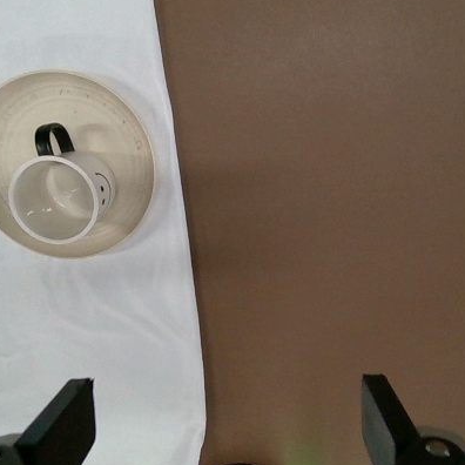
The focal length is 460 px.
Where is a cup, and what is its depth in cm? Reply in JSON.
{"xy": [61, 193], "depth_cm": 56.4}
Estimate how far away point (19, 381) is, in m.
0.630
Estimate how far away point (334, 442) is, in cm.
67.2
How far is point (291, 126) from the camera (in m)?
0.556
